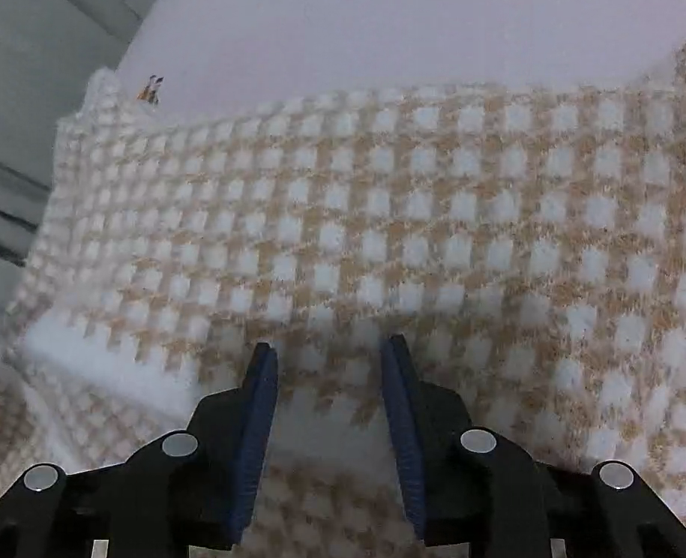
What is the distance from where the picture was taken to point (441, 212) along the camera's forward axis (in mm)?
126

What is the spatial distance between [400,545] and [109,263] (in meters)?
0.170

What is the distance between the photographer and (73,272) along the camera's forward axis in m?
0.209

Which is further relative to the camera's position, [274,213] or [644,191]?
[274,213]

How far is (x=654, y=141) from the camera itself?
97 millimetres

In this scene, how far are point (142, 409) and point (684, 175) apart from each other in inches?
7.44

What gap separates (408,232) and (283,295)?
4.4 centimetres

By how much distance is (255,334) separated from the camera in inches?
5.67

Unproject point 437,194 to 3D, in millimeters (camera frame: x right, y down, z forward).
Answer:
(27, -24, 128)

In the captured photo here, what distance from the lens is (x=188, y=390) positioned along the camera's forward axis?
0.150 m

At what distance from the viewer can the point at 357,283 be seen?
13.2 cm

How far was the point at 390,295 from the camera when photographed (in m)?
0.125

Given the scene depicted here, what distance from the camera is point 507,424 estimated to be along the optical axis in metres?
0.099

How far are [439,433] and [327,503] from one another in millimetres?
60

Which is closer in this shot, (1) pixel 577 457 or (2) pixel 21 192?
(1) pixel 577 457

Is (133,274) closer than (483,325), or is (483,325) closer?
(483,325)

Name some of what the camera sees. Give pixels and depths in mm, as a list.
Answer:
- large beige-and-white houndstooth garment (468, 218): 121 mm
- pale pink bed sheet (393, 1): 202 mm

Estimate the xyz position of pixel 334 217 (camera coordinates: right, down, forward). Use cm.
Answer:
(-0.3, -1.9, 14.3)
